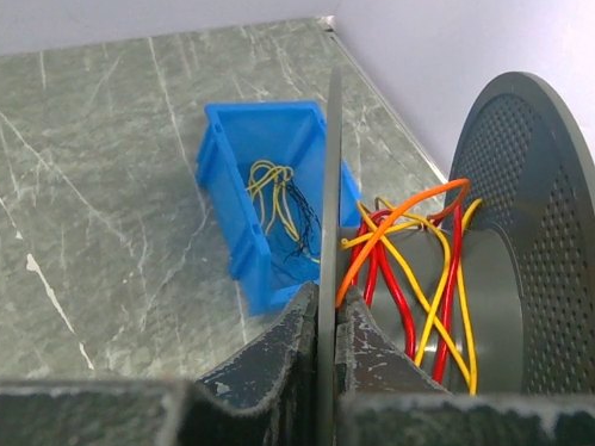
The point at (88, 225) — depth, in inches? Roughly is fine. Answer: 24
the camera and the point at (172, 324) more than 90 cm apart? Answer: no
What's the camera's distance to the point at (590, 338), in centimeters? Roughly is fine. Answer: 11
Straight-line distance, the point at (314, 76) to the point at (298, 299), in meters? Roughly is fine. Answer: 0.81
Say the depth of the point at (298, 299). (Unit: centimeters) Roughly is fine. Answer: 13
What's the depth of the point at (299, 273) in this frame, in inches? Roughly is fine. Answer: 26
